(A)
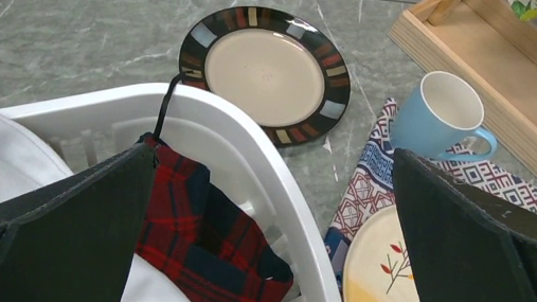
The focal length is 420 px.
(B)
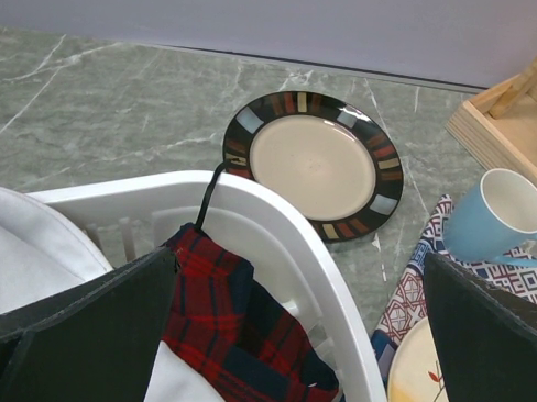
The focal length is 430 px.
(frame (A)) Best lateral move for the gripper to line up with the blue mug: right.
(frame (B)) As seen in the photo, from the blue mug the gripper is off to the left.
